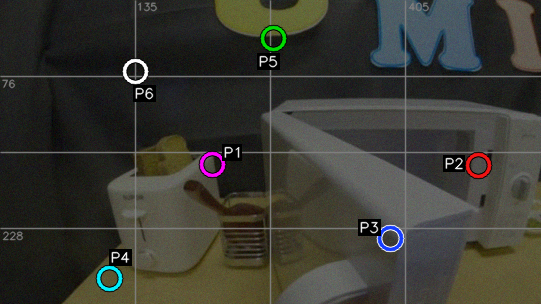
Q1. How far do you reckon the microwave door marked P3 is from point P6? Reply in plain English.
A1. The direct distance between the microwave door marked P3 and point P6 works out to 81.1 cm.

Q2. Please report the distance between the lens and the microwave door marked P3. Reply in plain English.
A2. From the lens, the microwave door marked P3 is about 8.9 cm away.

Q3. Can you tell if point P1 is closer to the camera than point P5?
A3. Yes

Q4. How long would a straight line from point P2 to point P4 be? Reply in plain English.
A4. In the real scene, point P2 and point P4 are separated by 64.4 cm, point to point.

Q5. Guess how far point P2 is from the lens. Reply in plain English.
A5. The image puts point P2 at a depth of 41.5 cm.

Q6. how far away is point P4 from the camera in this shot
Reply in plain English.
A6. The z-distance from the camera to point P4 is 43.6 cm.

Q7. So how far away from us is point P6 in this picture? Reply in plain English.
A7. Point P6 lies at roughly 74.4 cm from the camera.

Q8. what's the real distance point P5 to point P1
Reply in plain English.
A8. Point P5 and point P1 sit about 40.2 cm from each other.

